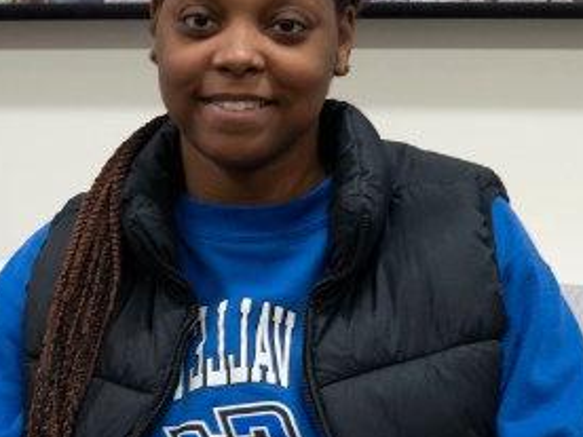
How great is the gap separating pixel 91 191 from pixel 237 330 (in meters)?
0.21

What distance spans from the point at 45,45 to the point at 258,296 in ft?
2.22

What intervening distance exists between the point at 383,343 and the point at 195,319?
156mm

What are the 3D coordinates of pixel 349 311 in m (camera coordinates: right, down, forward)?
(0.05, 0.08, 1.23)

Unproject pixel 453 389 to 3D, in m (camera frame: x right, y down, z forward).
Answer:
(0.13, 0.14, 1.20)

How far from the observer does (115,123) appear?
180 centimetres

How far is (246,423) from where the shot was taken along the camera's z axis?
1.19 meters

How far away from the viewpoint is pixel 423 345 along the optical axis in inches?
47.8

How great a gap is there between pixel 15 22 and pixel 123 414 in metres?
0.73

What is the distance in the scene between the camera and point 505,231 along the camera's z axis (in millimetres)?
1267

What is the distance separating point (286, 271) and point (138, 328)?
133 mm

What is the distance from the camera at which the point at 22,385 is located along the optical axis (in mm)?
1271

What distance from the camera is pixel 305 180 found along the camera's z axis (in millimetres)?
1303

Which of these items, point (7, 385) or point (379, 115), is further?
point (379, 115)

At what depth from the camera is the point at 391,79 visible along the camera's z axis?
178 cm

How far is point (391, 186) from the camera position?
50.7 inches

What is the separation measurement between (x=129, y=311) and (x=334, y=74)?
0.26 metres

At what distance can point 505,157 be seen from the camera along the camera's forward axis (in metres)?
1.79

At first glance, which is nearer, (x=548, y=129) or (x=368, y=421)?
(x=368, y=421)

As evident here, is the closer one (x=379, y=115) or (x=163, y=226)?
(x=163, y=226)

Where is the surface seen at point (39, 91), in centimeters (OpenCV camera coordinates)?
(-31, -15, 180)
